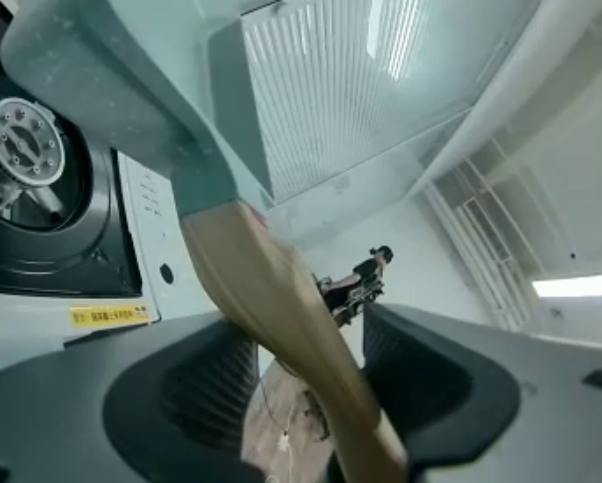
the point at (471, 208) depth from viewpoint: 308 centimeters
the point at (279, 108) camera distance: 73 centimeters
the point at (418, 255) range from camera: 370 centimeters
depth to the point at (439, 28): 64 centimeters
